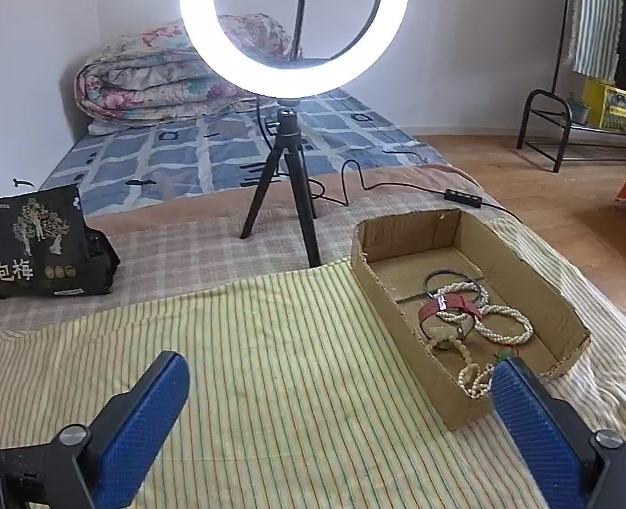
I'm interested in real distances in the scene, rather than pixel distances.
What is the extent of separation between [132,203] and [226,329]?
398 mm

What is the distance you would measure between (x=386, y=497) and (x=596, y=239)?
4.457 feet

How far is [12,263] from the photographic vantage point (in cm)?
39.2

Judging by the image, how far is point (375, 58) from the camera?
1.318ft

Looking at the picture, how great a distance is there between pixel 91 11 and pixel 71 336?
4.588 feet

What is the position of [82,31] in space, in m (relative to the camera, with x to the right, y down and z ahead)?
(-0.868, -0.813, 1.016)

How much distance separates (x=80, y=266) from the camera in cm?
40.5

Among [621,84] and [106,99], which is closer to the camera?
[106,99]

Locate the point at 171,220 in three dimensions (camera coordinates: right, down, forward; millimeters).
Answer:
(-230, -54, 582)

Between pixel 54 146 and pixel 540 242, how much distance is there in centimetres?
120.7

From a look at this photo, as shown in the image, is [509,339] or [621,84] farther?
[621,84]

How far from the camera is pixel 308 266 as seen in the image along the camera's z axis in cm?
49.4

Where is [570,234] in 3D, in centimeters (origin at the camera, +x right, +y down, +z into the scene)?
(94.1, -7.1, 114.9)

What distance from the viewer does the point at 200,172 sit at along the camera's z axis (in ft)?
2.52

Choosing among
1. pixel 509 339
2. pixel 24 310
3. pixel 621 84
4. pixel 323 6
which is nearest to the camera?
pixel 509 339

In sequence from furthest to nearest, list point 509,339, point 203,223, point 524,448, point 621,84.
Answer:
point 621,84
point 203,223
point 509,339
point 524,448

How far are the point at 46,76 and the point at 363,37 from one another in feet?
3.12

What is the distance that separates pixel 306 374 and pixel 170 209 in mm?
400

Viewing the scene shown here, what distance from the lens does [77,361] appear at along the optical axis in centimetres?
34.6

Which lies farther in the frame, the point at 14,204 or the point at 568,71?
the point at 568,71

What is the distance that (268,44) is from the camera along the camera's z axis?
1022 mm

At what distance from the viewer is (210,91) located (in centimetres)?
110.1

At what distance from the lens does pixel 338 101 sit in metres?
1.29
